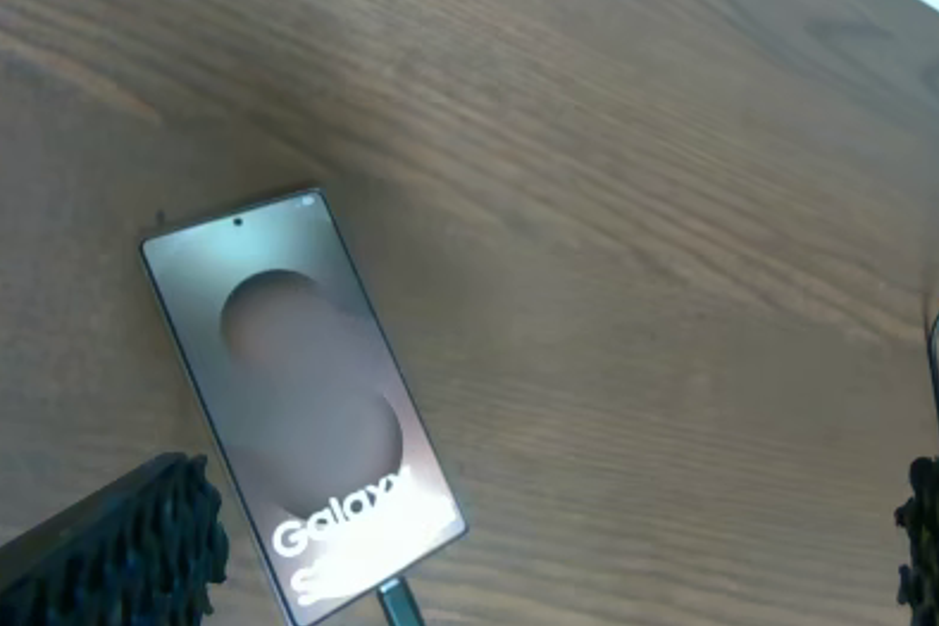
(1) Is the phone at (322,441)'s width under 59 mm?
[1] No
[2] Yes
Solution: 1
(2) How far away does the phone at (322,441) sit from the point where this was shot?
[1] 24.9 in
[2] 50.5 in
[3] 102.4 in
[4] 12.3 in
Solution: 4
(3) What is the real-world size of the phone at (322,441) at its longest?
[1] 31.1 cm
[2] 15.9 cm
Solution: 2
